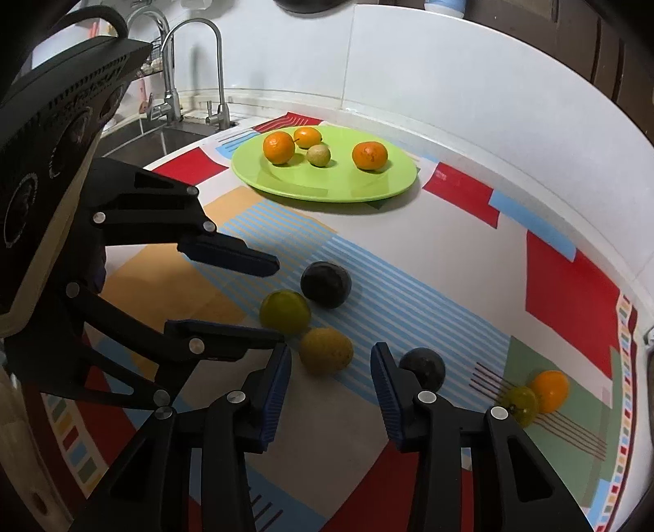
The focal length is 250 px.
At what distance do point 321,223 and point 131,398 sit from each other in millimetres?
187

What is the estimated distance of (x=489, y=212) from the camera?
0.262m

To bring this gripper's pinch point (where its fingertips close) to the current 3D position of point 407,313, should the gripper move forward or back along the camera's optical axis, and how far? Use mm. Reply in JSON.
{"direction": "forward", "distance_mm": 34}

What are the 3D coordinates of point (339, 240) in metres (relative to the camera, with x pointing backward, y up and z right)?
(-0.200, 0.033, 0.007)

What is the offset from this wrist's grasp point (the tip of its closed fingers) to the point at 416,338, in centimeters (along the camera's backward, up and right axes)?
(-2.2, 0.0, 5.3)

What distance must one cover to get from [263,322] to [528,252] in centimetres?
28.7

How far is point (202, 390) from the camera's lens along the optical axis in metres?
0.117

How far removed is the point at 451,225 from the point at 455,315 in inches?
4.43

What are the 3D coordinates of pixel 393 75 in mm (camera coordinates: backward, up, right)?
(-264, 298, 91)

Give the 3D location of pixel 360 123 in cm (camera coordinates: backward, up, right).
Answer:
(-33.7, 24.8, 4.6)

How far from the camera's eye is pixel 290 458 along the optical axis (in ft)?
0.334

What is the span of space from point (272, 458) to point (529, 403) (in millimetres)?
147

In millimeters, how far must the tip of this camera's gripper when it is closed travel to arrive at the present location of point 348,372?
18

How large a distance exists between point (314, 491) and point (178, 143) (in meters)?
0.680

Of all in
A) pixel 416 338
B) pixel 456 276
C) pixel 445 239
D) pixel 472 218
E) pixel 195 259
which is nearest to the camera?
pixel 195 259

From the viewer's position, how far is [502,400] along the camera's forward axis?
0.120 meters

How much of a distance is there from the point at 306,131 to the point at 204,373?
297mm

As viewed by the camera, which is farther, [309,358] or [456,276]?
[456,276]

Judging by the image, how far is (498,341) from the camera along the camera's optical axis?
0.501 ft

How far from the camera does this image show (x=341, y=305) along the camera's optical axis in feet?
0.531

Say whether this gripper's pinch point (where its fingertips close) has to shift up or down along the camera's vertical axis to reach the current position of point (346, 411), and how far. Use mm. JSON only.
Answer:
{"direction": "down", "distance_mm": 32}

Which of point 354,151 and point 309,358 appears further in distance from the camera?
point 354,151

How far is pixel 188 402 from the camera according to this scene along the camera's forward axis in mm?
111

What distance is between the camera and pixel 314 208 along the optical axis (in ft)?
0.734

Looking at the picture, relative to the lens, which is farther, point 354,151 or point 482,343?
point 354,151

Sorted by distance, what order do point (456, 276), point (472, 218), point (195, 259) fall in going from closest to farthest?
point (195, 259) < point (456, 276) < point (472, 218)

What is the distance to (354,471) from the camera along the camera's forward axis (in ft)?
0.327
